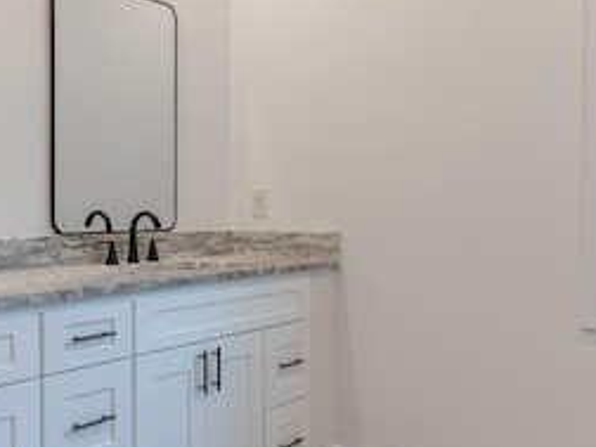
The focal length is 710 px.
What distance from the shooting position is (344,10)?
9.59 ft

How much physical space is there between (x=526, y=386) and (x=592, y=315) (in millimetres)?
353

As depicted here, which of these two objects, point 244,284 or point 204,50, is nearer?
point 244,284

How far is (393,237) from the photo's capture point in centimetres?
284

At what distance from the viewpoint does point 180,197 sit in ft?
10.0

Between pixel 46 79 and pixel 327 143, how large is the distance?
1.16 metres

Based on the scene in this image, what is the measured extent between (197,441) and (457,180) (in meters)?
1.31

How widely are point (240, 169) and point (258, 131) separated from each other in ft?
0.66

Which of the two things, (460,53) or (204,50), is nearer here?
(460,53)

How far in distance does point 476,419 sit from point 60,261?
5.32 ft

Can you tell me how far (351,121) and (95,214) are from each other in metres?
1.09

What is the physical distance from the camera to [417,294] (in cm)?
280

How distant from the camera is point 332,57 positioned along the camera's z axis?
2964mm

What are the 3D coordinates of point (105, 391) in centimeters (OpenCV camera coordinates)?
(-55, 47, 200)

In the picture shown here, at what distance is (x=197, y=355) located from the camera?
2323mm

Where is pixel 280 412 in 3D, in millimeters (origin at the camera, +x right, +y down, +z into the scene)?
(-74, 709, 2713)

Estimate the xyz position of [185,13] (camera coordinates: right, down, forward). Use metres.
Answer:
(-0.49, -0.92, 3.03)

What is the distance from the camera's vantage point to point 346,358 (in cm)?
300

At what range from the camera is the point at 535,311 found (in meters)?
2.54

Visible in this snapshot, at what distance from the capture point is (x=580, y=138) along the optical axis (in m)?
2.43
